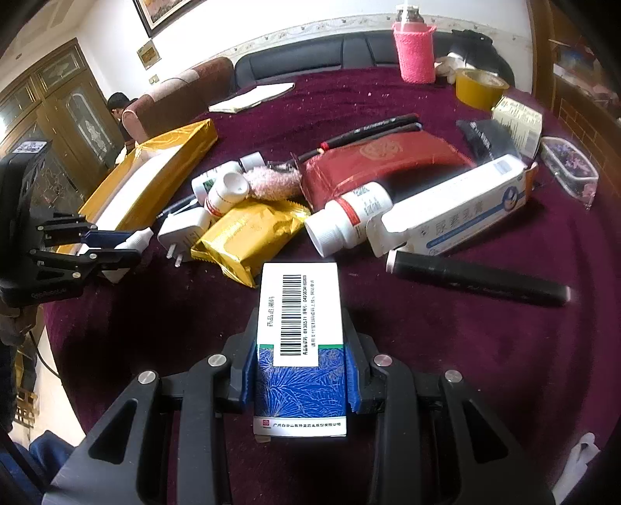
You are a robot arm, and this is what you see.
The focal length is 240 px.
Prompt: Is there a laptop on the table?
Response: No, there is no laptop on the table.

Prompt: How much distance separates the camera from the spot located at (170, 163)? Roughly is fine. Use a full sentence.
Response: The distance from the camera to the spot located at (170, 163) is 283 millimeters.

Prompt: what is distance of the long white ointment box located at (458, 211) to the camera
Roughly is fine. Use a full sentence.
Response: The long white ointment box located at (458, 211) has a depth from the camera of 132 millimeters.

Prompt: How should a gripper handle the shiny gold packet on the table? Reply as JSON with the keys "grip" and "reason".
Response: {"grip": "gentle, with light pressure", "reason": "the soft wrapper can tear and whatever is inside may be crushed"}

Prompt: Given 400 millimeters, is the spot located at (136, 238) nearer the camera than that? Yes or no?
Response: Yes.

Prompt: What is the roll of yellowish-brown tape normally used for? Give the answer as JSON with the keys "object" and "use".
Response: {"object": "roll of tape", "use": "sealing boxes and packages"}

